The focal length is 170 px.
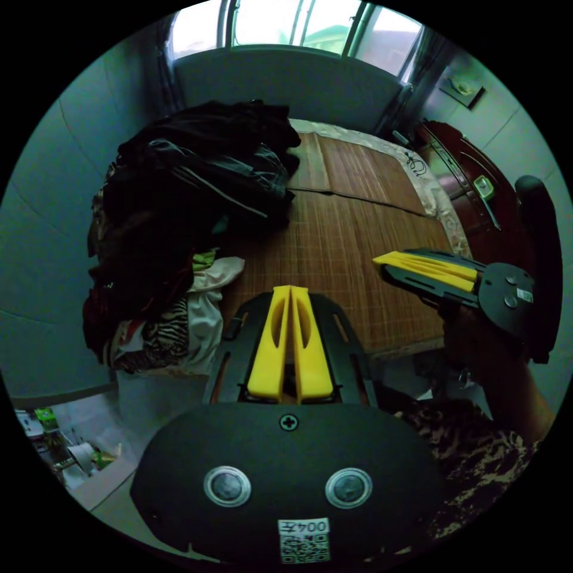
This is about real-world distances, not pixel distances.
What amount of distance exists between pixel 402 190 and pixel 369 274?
996 mm

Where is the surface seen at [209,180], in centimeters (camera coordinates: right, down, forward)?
(-33.1, -47.0, 57.8)

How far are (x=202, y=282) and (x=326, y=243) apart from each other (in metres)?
0.642

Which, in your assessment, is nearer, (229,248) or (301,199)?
(229,248)

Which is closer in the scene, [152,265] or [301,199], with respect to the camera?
[152,265]

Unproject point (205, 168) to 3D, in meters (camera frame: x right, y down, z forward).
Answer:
(-0.348, -0.515, 0.544)

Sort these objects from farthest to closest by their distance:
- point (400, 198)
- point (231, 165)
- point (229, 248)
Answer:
point (400, 198)
point (229, 248)
point (231, 165)

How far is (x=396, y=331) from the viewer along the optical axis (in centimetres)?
80.7

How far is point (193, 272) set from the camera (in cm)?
58.8

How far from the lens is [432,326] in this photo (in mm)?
853

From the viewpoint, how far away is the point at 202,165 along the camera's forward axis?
0.534 meters

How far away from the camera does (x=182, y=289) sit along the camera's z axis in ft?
1.753

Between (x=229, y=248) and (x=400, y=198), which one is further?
(x=400, y=198)

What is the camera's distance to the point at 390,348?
783 millimetres

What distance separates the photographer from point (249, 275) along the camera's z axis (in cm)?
78.4

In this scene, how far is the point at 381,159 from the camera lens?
119.4 centimetres

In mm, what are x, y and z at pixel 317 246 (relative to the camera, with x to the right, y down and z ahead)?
(160, -237, 861)

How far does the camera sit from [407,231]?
39.33 inches

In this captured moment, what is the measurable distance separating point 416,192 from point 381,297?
4.085ft

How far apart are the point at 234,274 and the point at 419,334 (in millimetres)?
1104

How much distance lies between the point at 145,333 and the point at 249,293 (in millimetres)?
466

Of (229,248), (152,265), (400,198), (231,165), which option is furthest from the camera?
(400,198)

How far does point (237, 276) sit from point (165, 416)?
157.5cm
